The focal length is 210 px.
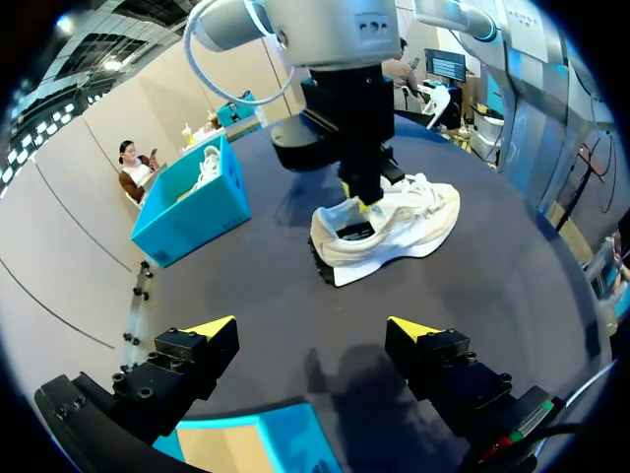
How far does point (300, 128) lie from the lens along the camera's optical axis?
0.164 metres

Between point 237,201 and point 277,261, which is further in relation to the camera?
point 237,201

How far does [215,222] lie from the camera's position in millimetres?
452

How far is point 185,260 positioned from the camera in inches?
18.44

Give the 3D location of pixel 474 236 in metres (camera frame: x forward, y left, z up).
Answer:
(0.307, -0.306, 0.011)

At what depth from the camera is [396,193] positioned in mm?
303

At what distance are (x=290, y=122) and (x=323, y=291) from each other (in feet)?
0.828

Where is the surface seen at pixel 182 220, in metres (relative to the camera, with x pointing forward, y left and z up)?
(0.408, 0.298, 0.049)

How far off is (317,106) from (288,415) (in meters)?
0.369

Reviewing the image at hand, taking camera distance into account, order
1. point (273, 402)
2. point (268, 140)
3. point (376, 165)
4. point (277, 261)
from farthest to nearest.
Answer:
point (268, 140), point (277, 261), point (273, 402), point (376, 165)

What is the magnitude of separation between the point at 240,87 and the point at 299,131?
2.365m

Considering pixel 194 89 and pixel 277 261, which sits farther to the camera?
pixel 194 89

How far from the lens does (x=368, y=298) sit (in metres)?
0.305

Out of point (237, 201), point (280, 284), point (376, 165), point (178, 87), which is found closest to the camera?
point (376, 165)

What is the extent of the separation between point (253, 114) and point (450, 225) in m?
1.659

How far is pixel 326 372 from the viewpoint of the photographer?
9.88 inches

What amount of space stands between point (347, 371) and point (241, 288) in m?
0.242

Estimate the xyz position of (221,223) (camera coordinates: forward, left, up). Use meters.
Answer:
(0.461, 0.216, 0.044)

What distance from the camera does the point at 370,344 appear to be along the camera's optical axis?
261mm

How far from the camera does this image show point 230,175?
0.467 metres

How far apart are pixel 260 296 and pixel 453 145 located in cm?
66.4

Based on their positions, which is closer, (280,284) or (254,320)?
(254,320)

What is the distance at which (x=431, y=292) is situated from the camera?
0.279 metres
